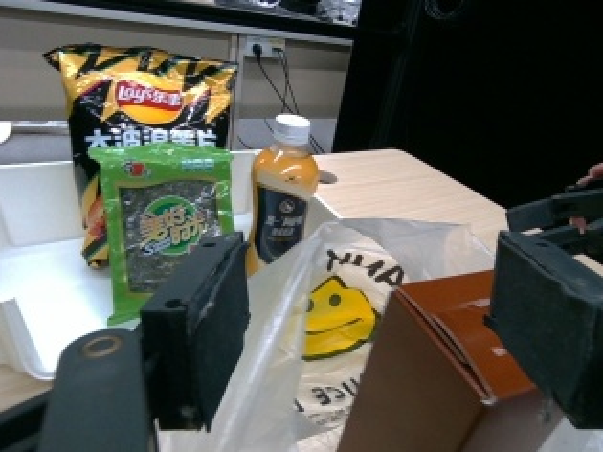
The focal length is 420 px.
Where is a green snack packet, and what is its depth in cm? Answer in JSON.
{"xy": [165, 179], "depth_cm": 34.7}
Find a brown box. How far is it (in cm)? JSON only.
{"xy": [448, 405], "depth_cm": 12.3}
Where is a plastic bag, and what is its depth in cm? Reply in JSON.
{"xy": [259, 384], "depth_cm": 16.7}
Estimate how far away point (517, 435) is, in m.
0.131
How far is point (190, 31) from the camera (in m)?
1.470
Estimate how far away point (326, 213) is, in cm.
41.3
